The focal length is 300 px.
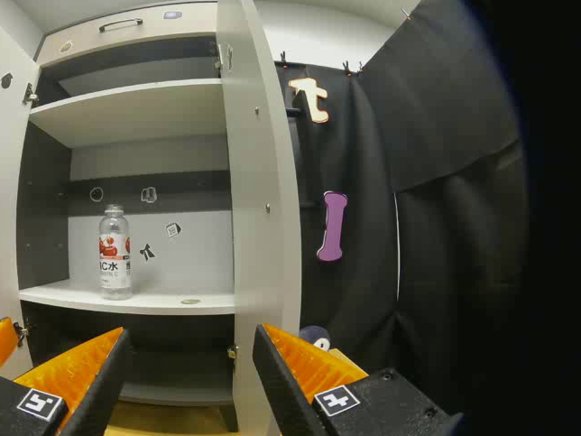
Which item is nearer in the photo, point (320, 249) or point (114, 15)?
point (114, 15)

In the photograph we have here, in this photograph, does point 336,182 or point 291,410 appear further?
point 336,182

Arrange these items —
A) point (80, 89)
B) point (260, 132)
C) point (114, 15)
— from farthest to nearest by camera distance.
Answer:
point (80, 89), point (114, 15), point (260, 132)

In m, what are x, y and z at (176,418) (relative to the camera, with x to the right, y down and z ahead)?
(-0.205, 0.530, 0.474)

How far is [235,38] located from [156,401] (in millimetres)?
721

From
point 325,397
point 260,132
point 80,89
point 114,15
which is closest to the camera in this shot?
point 325,397

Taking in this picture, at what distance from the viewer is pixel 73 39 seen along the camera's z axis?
0.472 metres

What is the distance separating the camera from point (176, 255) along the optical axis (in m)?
0.761

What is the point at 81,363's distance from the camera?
79 millimetres

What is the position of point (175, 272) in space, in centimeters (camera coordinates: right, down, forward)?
(-32.0, 17.8, 75.5)

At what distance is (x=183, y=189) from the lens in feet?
2.573

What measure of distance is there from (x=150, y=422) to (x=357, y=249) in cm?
108.2

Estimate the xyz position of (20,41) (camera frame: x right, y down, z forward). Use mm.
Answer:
(-652, -589, 365)

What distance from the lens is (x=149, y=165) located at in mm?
773

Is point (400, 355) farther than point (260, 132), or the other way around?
point (400, 355)

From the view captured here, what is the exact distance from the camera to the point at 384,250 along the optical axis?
1.317 metres

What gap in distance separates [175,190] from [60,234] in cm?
40.0

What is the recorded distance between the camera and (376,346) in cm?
128.4

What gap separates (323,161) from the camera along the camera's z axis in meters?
1.247

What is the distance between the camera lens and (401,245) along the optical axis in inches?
52.84

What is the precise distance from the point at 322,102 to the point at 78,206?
1202 mm

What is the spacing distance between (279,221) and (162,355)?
67.5 centimetres

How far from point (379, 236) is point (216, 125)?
36.82 inches
